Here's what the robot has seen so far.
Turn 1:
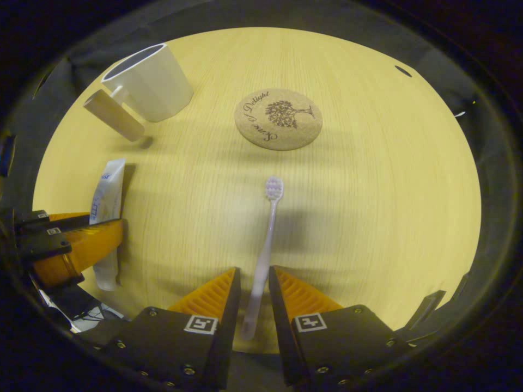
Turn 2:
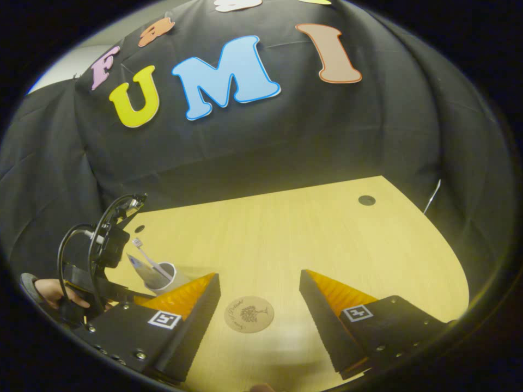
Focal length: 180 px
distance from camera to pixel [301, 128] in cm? 51.3 centimetres.
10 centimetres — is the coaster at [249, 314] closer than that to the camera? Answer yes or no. No.
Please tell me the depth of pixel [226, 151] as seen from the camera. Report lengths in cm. 61.0 centimetres.
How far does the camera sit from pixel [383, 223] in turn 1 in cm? 14.9 centimetres.
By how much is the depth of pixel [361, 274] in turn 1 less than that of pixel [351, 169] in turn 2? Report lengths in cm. 42.2 centimetres.
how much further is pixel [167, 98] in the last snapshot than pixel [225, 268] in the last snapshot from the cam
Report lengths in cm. 14.3 centimetres.
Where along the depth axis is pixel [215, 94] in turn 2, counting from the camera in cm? 49.5 centimetres.
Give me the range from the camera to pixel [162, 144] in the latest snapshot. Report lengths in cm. 63.2 centimetres.
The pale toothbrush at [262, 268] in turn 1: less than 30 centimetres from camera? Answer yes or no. Yes.
